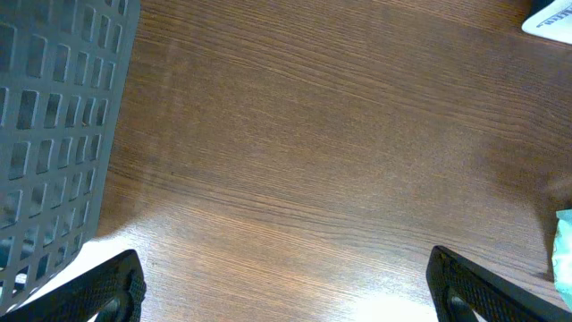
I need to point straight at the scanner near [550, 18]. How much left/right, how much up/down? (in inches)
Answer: right: 10.1 inches; up: 2.9 inches
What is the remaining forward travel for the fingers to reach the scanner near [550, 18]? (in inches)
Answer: 9.7 inches
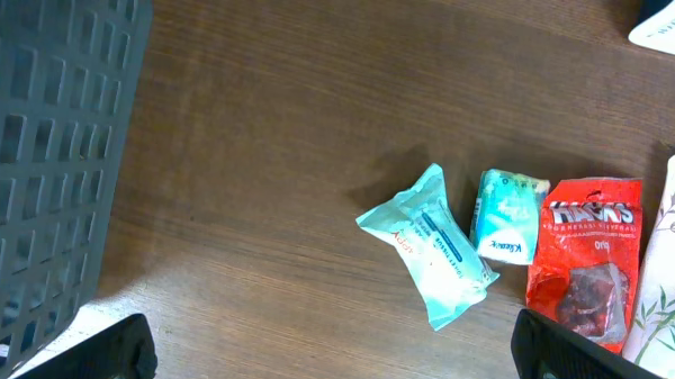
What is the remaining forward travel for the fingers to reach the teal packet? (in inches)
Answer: 7.1 inches
